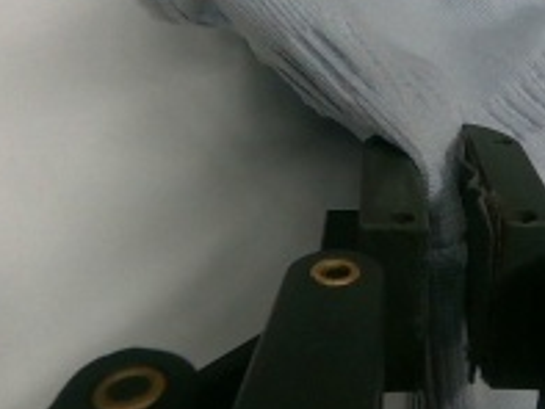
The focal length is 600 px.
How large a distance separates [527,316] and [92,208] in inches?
4.70

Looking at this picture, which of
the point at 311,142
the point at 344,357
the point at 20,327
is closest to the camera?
the point at 344,357

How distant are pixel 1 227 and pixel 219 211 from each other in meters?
0.05

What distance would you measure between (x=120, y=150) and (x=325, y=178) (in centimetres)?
5.7

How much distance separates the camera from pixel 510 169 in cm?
8.8

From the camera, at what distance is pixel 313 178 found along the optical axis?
0.565 feet

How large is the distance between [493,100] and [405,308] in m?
0.08

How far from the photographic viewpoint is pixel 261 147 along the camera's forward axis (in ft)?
0.58

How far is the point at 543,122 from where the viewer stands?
0.15m

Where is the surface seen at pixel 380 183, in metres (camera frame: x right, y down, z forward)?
(0.017, -0.003, 0.092)

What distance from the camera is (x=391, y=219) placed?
3.25 inches

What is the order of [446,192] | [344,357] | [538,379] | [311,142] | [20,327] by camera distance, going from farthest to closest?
[311,142] > [20,327] > [446,192] > [538,379] > [344,357]

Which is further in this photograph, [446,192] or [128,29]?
[128,29]

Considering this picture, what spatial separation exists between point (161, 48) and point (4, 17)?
0.154 feet

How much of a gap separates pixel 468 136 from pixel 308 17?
3.6cm

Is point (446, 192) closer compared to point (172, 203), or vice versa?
point (446, 192)

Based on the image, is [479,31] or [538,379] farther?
[479,31]

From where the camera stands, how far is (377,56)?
0.11 metres

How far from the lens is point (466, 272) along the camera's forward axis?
0.303 feet

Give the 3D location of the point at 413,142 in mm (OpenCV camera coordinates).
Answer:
(25, -11, 104)

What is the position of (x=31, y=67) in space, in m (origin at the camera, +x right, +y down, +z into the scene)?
(-0.068, -0.040, 0.185)

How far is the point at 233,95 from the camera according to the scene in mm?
184

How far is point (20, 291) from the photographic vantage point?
0.512 ft
